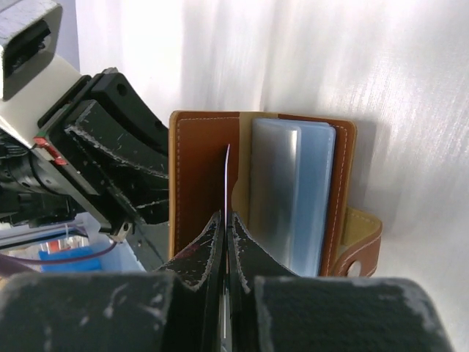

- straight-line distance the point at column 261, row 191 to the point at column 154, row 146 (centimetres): 8
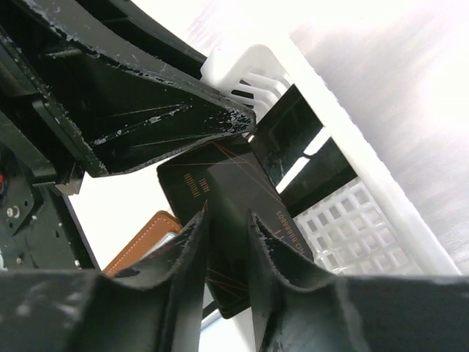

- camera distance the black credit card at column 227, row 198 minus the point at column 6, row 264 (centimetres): -18
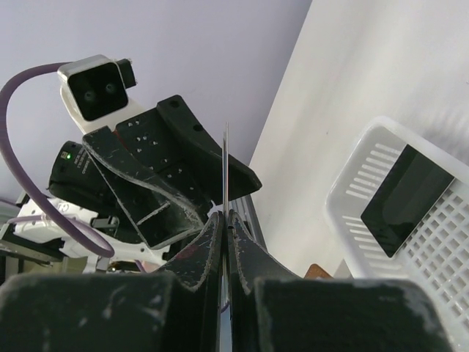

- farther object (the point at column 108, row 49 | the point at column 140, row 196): point at column 108, row 49
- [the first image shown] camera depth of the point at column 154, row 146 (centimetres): 19
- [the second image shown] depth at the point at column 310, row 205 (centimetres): 15
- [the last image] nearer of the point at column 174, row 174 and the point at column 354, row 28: point at column 174, row 174
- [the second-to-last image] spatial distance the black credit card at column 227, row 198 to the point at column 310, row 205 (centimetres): 4
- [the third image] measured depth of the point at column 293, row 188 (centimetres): 45
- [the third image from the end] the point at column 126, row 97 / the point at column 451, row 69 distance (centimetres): 16
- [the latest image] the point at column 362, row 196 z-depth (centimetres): 28
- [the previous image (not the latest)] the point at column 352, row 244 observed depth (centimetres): 15
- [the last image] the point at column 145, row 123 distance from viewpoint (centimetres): 24
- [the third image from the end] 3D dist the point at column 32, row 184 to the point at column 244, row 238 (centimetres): 18
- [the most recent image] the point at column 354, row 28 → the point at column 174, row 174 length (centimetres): 33
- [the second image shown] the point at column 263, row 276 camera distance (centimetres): 8
